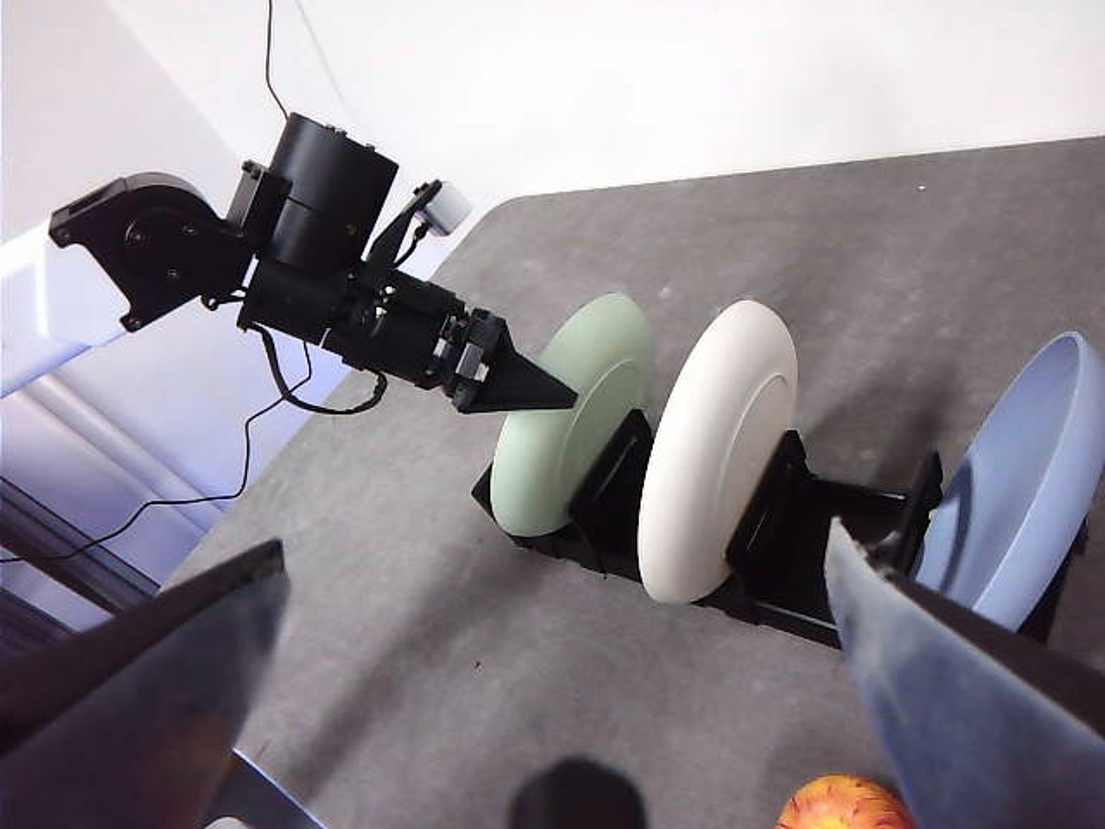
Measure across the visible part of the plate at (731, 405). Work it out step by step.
True span ≈ 17.4 cm
Edges: (654, 599), (771, 311)
Span in the image = √((771 − 654)² + (599 − 311)²) = 311 px
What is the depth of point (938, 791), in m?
0.102
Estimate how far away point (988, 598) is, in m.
0.306
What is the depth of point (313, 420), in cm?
100.8
